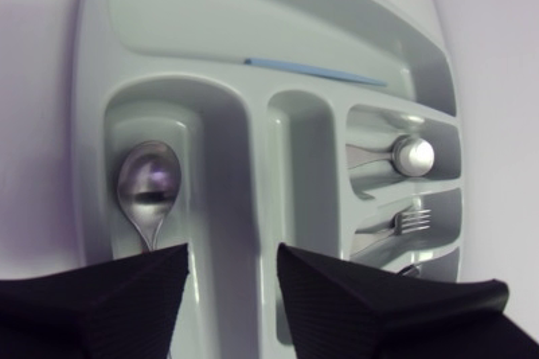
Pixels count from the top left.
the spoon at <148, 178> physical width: 1 in
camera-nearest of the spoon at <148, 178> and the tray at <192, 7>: The spoon
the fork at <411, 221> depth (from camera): 11 in
